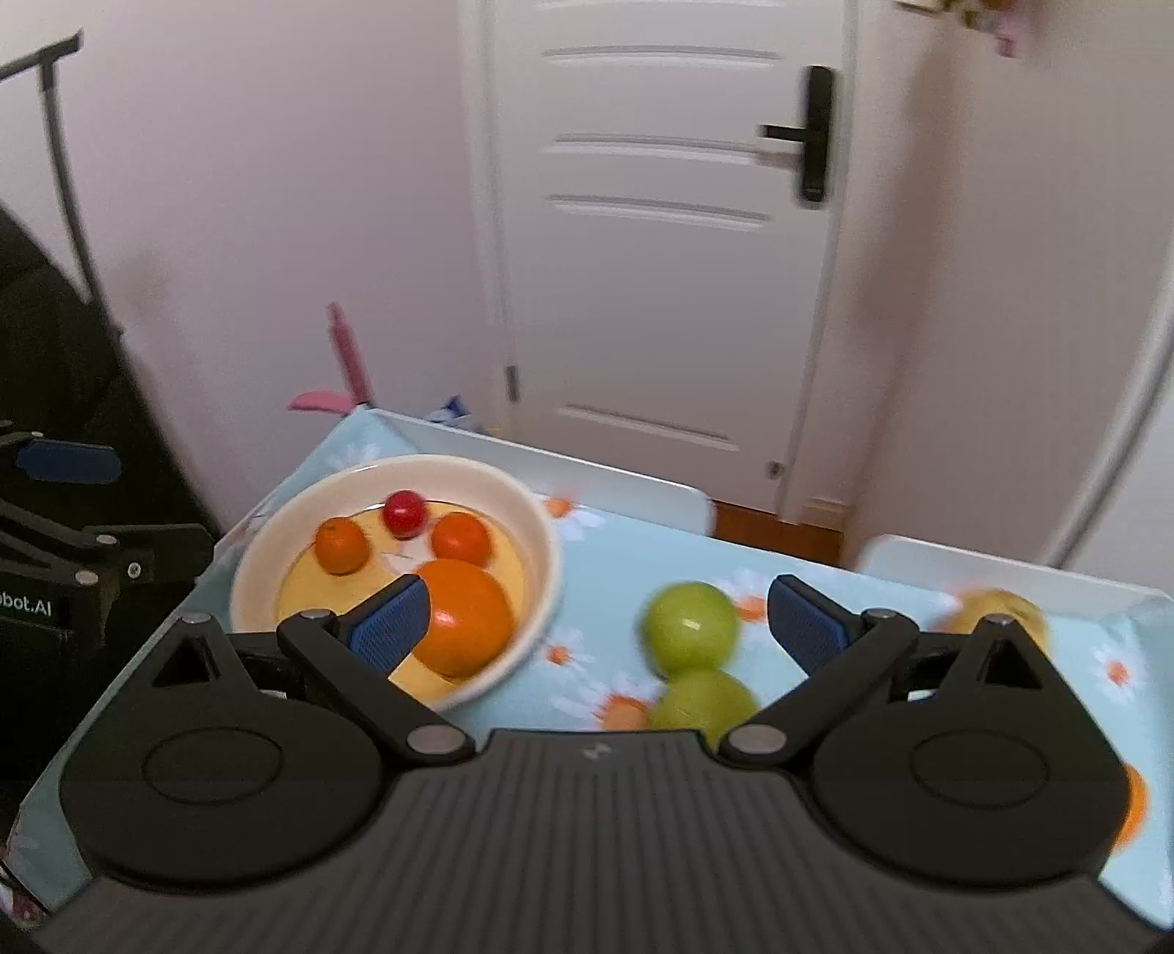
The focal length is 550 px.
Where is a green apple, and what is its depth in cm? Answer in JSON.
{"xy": [690, 621], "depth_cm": 24.9}
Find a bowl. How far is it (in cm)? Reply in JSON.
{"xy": [483, 488], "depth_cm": 35.7}
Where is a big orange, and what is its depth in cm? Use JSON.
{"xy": [470, 627], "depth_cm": 24.6}
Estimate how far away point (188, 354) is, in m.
0.628
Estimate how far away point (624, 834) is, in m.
0.042
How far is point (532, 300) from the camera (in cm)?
132.0
